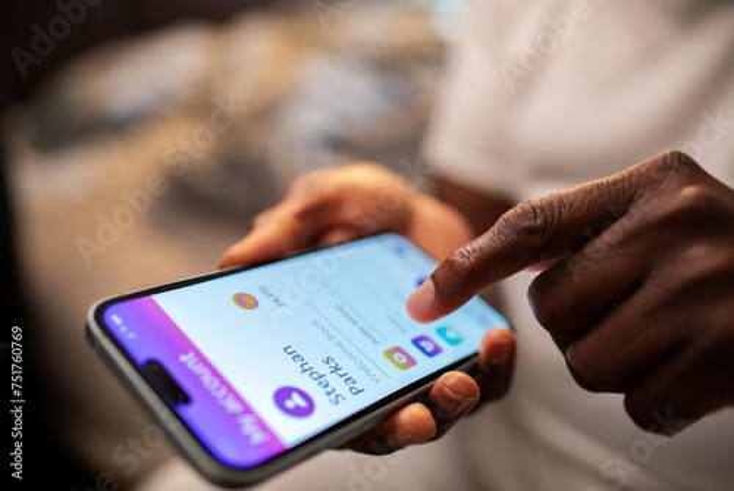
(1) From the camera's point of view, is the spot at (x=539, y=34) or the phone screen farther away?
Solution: the spot at (x=539, y=34)
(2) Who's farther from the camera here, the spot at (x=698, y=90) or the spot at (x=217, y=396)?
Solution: the spot at (x=698, y=90)
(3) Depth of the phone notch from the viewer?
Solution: ~223 millimeters
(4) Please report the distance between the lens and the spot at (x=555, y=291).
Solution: ~216 millimeters
